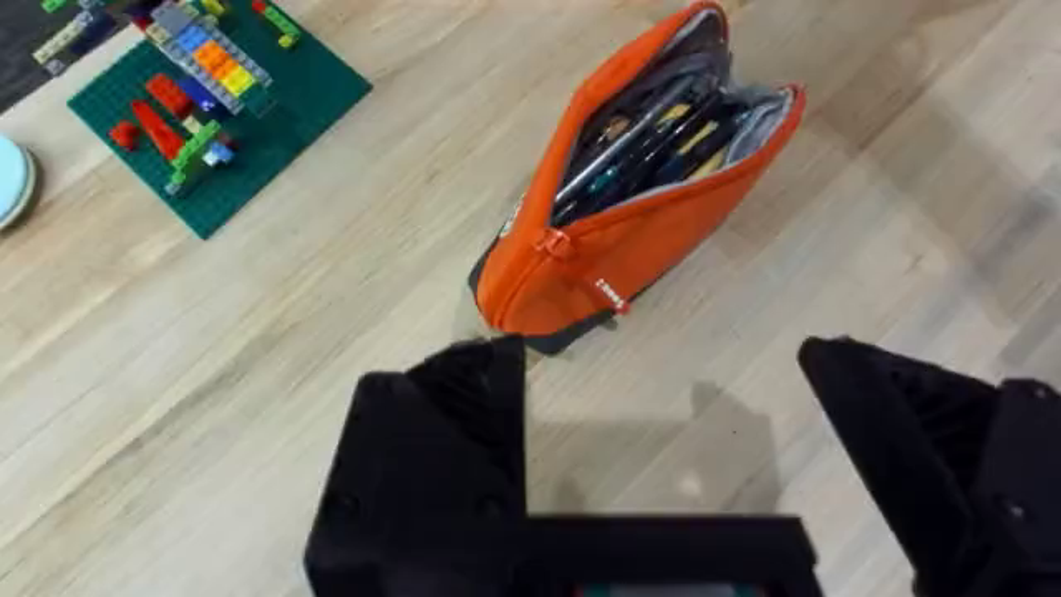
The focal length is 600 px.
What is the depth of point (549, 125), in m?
0.43
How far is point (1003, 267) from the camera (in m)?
0.39
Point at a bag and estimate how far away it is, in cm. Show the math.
Location: (561, 272)
Opposite edges: (560, 121), (690, 251)
Size in the image = sqrt((690 - 560)**2 + (251 - 121)**2) = 184 px
True size ~ 10.3 cm
Depth = focal length * true size / size in the image = 600 * 10.3 / 184 = 33.6 cm
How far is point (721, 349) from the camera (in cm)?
38.2
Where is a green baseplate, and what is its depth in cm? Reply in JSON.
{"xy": [319, 88], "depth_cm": 43.9}
